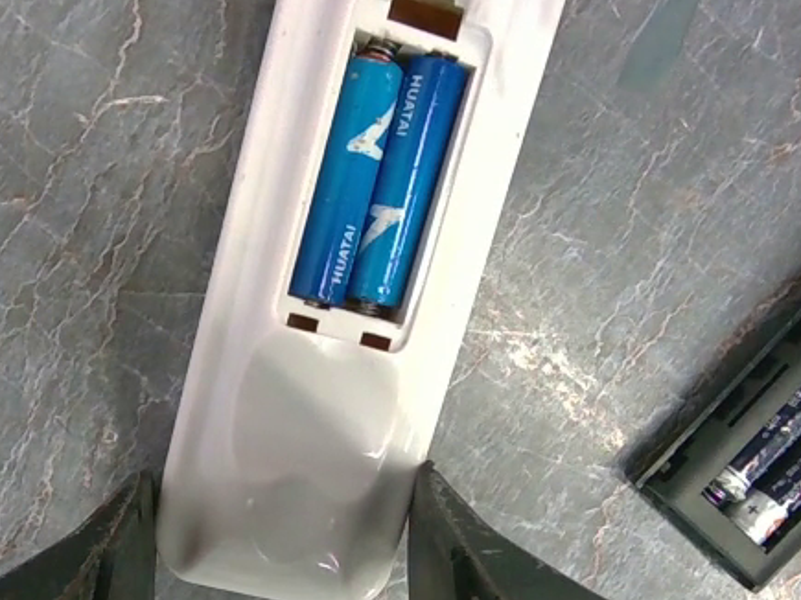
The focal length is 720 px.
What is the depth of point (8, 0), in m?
0.134
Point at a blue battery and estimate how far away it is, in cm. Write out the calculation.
Location: (367, 102)
Endpoints: (315, 302), (382, 41)
Size in pixels = sqrt((382 - 315)^2 + (302 - 41)^2) = 269 px
Actual size: about 4.5 cm
Distance from the camera = focal length * actual size / size in pixels = 720 * 4.5 / 269 = 12.0 cm
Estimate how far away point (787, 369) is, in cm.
14.6
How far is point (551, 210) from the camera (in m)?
0.148
